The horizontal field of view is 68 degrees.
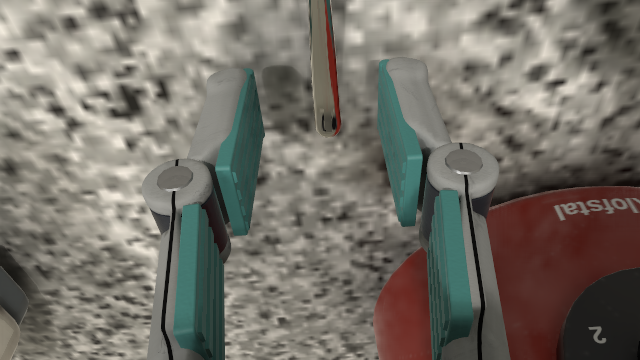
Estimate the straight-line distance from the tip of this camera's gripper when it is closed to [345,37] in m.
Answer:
0.034

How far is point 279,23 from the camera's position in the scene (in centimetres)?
14.6

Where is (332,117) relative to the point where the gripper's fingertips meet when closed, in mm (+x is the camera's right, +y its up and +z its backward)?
(5, 7, -32)

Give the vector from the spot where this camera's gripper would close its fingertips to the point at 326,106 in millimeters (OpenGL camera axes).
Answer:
(2, 10, -29)

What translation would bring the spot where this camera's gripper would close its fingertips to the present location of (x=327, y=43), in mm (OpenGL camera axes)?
(2, 26, -10)

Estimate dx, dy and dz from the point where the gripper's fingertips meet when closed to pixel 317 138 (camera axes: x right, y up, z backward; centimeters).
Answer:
(-0.1, 0.0, -4.2)

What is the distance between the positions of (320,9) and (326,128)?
1.81 inches

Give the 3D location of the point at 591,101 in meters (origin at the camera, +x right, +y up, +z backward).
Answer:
(0.096, 0.028, -0.169)

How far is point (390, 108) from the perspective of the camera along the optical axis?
0.123 metres

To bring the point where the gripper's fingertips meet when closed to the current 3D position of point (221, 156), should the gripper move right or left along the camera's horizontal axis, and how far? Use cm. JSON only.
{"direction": "left", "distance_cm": 2.2}

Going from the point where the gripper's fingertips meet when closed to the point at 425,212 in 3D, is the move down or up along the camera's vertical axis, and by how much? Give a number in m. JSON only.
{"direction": "down", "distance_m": 0.023}

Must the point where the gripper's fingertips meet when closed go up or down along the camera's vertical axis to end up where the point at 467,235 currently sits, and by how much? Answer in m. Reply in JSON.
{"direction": "down", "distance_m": 0.026}

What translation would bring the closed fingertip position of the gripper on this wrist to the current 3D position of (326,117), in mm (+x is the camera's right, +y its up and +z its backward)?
(2, 7, -32)

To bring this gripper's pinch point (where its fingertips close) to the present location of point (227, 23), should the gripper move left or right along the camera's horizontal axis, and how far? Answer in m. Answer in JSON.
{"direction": "left", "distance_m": 0.028}

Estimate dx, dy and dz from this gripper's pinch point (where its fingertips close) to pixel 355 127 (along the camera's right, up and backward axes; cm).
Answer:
(1.3, 0.4, -3.8)

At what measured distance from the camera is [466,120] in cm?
17.3

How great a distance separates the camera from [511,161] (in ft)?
0.613

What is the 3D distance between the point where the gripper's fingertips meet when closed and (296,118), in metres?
0.037
